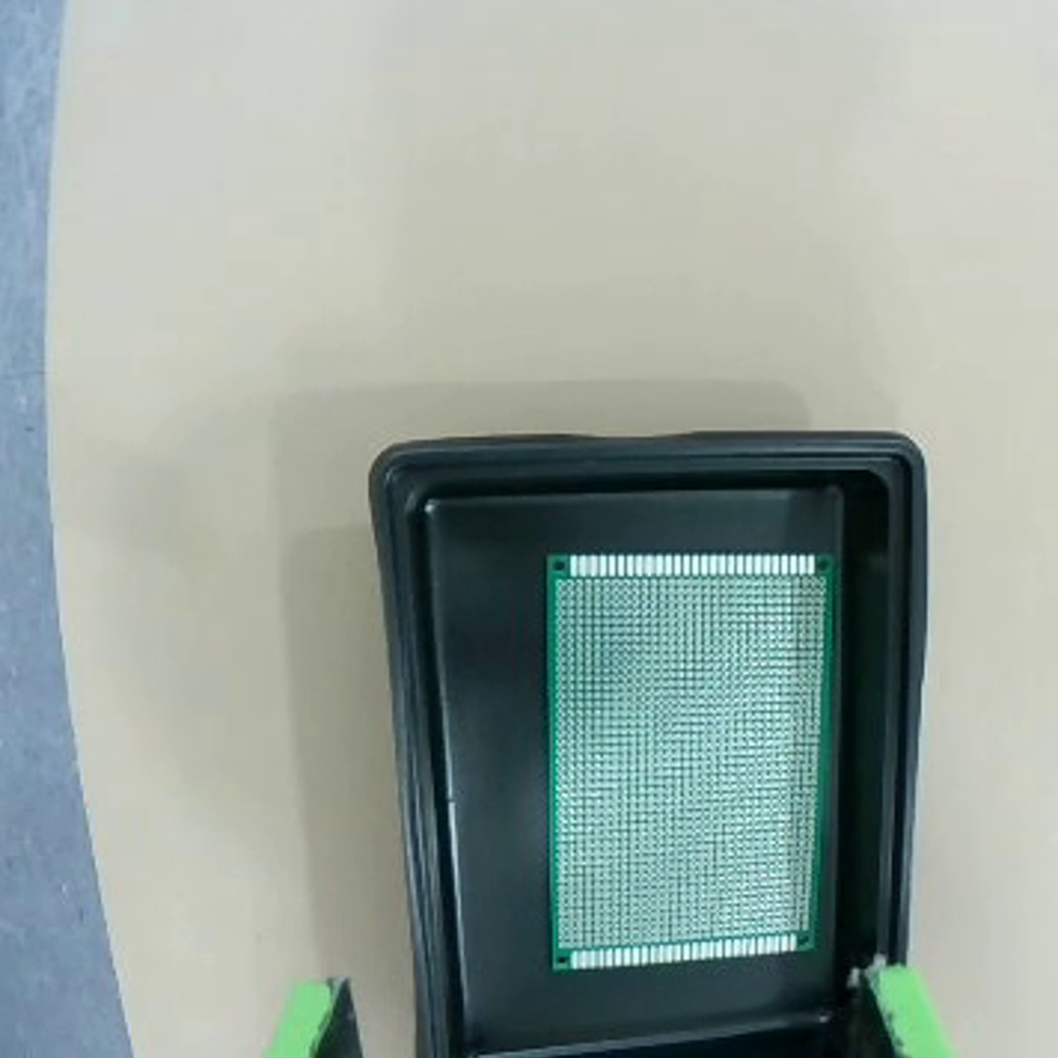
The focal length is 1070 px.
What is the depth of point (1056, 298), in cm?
29.1
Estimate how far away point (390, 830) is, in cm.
29.1
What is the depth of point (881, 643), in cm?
27.7
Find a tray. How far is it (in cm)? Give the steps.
Pixel: (414, 848)
Opposite edges: (402, 795), (916, 780)
Size in pixels = √((916 - 402)² + (795 - 780)²) = 514 px
Actual size ≈ 13.4 cm
Distance from the camera = focal length · actual size / size in pixels = 1070 · 13.4 / 514 = 27.9 cm
